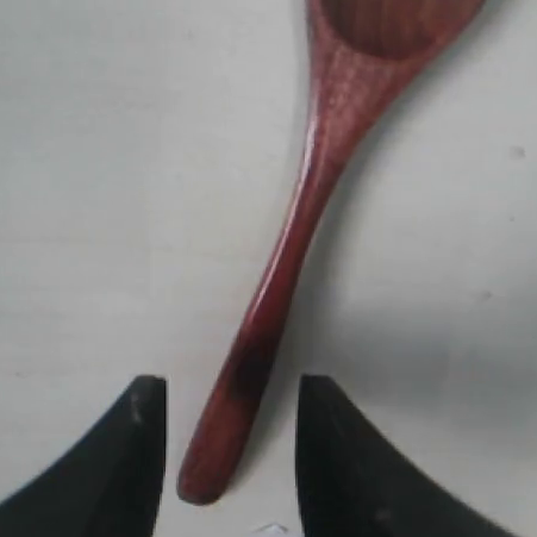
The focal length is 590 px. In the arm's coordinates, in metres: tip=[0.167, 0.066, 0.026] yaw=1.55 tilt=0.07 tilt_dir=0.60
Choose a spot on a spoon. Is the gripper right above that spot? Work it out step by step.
Spoon: at (368, 44)
Going straight down, the gripper lands at: (230, 341)
Error right in the image: about 0.029 m
Error up in the image: about 0.071 m
Image right, in the arm's axes = (cos(yaw), sin(yaw)) = (cos(1.55), sin(1.55)) = (0.021, 1.000)
Image up, in the arm's axes = (-sin(yaw), cos(yaw)) = (-1.000, 0.021)
Move = error right * image right + error up * image up = 0.029 * (0.021, 1.000) + 0.071 * (-1.000, 0.021) = (-0.070, 0.030) m
Target = tip + move = (0.167, 0.066) + (-0.070, 0.030) = (0.097, 0.096) m
Distance to move = sqrt((-0.070)^2 + 0.030^2) = 0.076 m
Lined up (within 0.02 m)? 0.076 >= 0.02, so no
